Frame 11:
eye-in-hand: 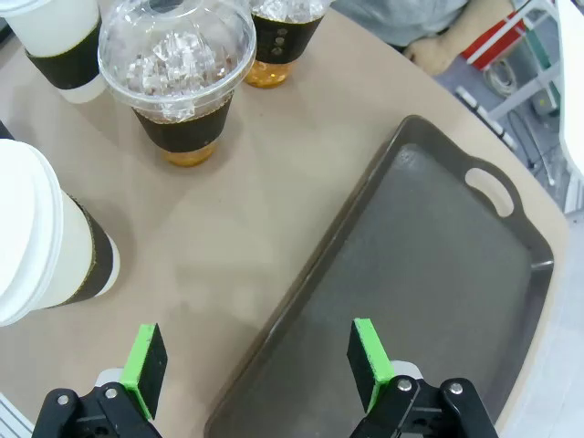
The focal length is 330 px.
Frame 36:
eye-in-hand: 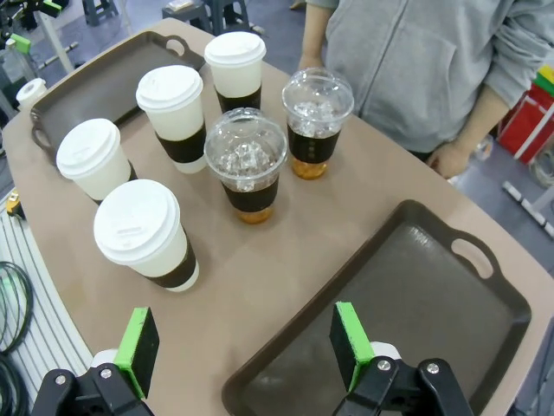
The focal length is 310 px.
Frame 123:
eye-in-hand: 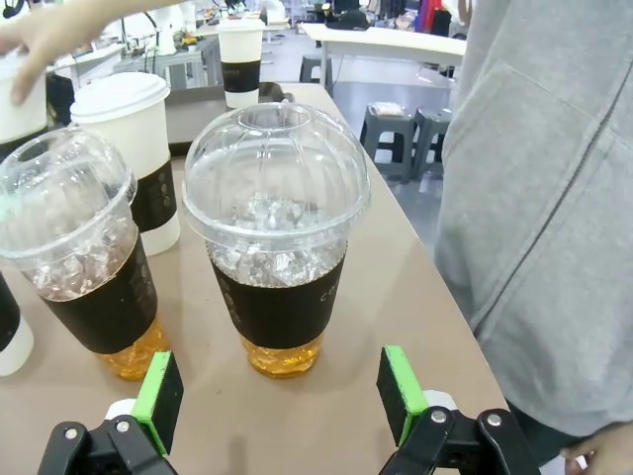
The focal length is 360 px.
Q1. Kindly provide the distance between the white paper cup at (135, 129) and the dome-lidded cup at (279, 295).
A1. approx. 0.19 m

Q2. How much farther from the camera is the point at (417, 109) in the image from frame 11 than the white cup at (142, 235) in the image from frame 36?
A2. 0.10 m

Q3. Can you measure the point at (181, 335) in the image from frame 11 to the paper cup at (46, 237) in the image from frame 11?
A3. approx. 0.17 m

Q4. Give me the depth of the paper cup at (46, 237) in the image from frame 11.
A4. approx. 0.11 m

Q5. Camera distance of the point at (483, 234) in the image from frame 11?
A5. approx. 0.35 m

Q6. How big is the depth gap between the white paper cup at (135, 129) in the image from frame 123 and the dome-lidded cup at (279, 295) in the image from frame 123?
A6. approx. 0.07 m

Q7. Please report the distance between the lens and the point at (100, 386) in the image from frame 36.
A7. approx. 0.07 m

